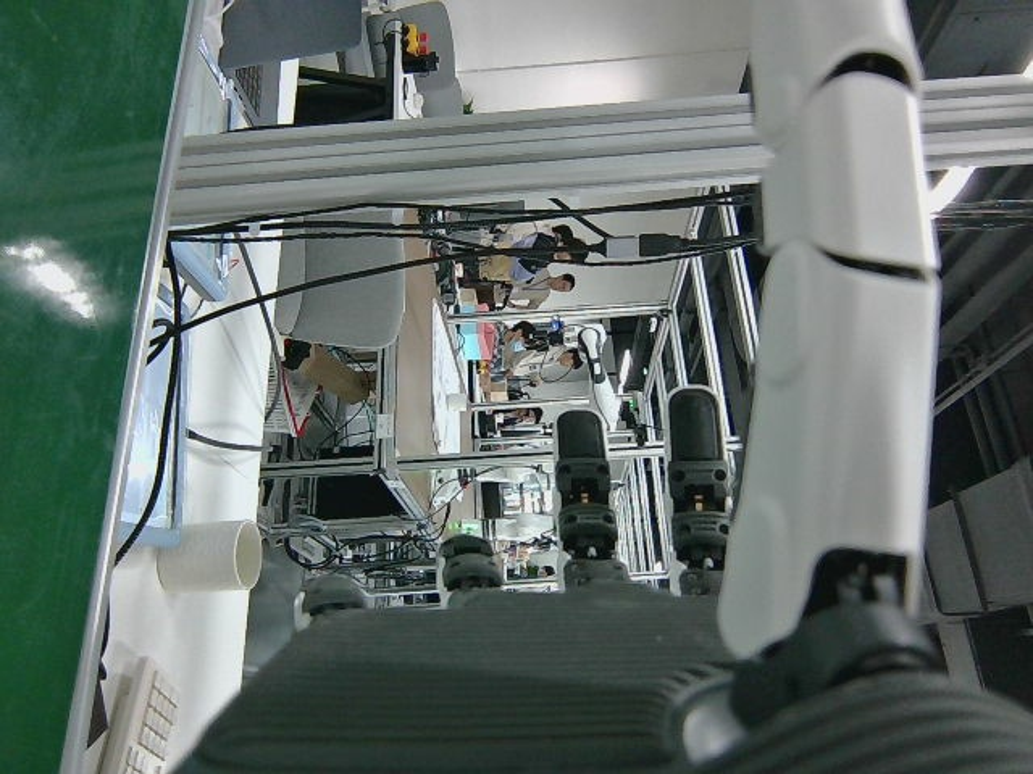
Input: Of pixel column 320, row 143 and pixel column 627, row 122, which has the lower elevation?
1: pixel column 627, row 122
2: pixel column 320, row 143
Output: 2: pixel column 320, row 143
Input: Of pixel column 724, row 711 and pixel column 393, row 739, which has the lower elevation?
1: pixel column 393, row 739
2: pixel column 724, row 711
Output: 1: pixel column 393, row 739
